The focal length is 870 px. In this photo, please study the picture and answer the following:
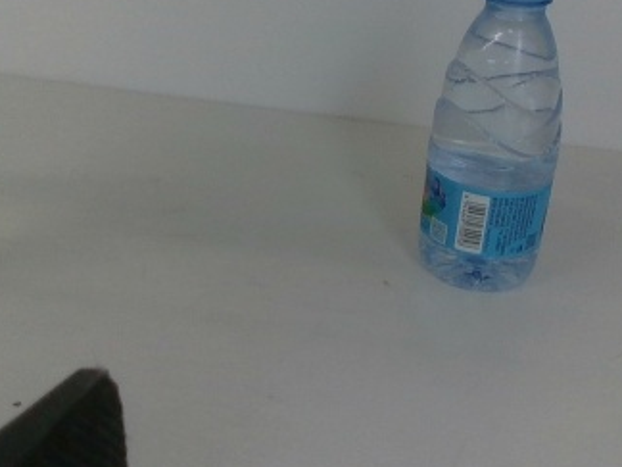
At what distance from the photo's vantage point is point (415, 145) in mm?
642

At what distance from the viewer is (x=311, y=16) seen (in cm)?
62.3

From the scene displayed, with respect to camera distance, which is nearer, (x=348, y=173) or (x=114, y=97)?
(x=348, y=173)

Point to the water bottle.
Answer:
(496,137)

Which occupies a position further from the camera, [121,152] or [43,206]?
[121,152]

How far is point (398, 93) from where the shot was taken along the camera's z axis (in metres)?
0.644

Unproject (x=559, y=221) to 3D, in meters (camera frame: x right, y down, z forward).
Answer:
(0.157, -0.007, 0.547)

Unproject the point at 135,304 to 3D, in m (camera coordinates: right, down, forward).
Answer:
(-0.087, 0.035, 0.434)

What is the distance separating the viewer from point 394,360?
40.8 centimetres

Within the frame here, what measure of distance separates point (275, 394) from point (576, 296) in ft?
0.610

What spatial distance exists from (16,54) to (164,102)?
12.1 cm

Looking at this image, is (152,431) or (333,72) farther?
(333,72)

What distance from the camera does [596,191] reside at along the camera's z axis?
59.2 cm

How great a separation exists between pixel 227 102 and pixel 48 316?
296 millimetres

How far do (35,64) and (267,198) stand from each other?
256 mm

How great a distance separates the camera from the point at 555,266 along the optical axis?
49.6 cm

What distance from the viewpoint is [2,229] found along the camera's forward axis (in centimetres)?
49.0

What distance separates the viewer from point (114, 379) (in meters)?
0.383
